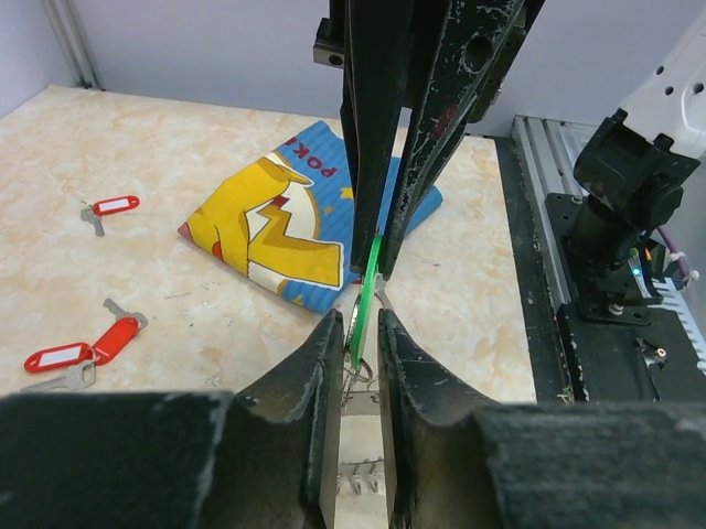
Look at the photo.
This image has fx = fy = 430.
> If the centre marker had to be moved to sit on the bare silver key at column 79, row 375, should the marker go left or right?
left
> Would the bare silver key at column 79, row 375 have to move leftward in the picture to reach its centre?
no
